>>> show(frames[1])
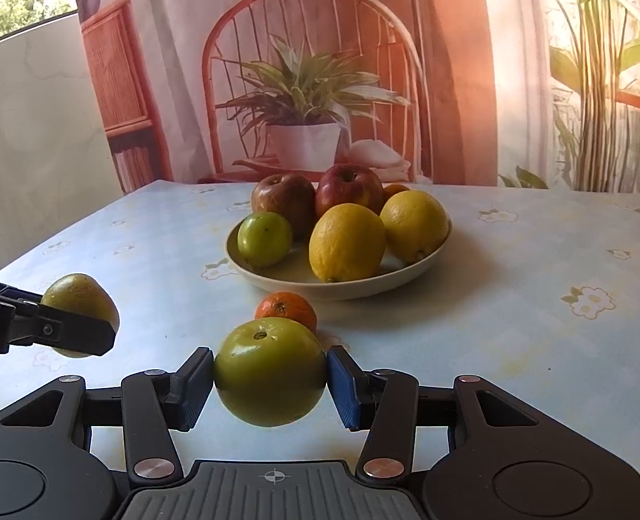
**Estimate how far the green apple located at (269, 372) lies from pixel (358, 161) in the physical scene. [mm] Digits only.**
554

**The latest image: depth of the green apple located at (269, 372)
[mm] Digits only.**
123

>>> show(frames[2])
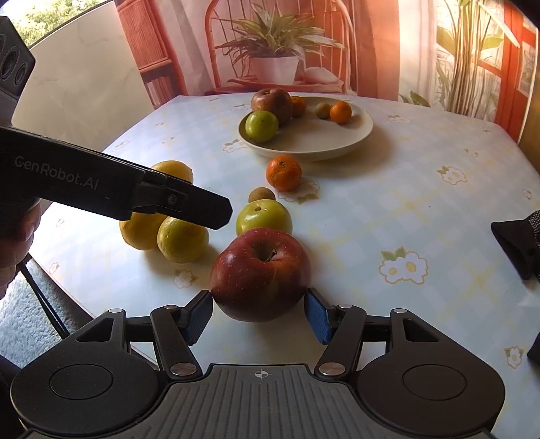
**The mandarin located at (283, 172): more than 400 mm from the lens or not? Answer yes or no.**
no

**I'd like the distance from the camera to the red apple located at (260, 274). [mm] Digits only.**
127

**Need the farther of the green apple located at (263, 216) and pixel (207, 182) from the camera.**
pixel (207, 182)

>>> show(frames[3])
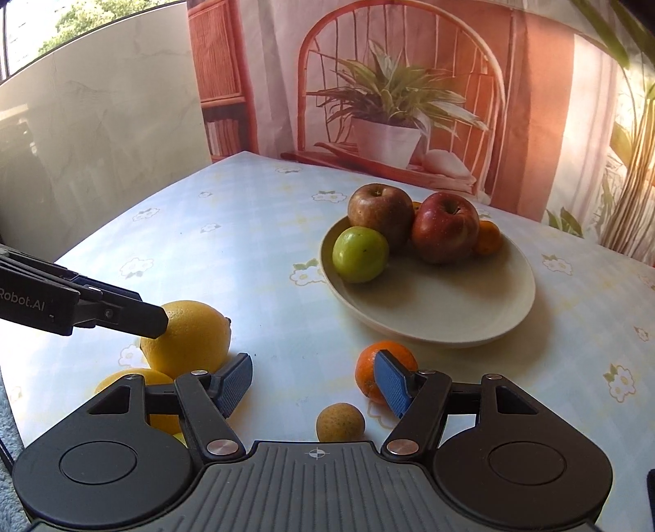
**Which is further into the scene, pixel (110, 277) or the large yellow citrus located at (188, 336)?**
pixel (110, 277)

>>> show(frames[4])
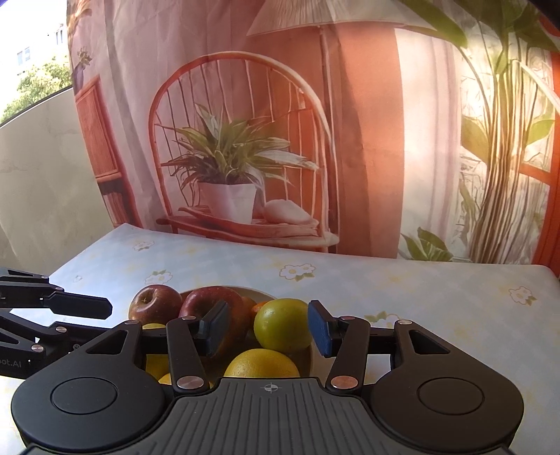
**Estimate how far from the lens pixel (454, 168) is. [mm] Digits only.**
310

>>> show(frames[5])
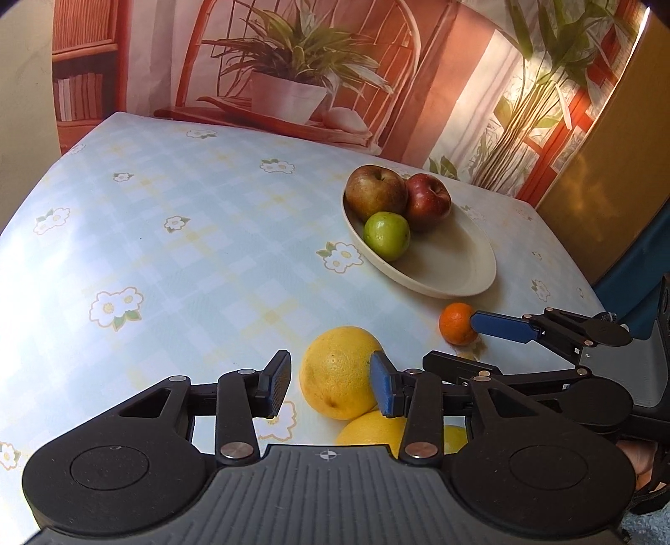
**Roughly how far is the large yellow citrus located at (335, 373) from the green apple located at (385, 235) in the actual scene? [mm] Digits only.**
157

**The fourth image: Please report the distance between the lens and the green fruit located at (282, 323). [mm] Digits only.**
179

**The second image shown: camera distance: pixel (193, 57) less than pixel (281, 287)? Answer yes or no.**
no

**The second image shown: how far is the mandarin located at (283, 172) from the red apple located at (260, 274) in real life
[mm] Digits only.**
155

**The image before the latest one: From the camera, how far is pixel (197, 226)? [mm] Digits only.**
599

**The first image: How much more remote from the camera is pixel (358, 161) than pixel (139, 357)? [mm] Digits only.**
389

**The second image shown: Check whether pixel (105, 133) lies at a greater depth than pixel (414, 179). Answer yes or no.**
yes

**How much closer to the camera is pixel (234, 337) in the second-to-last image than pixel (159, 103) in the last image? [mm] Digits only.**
263

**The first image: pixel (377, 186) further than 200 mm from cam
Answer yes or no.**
yes

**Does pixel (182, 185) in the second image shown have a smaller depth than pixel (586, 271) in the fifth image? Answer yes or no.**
yes

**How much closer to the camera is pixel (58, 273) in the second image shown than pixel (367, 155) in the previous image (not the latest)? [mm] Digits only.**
104

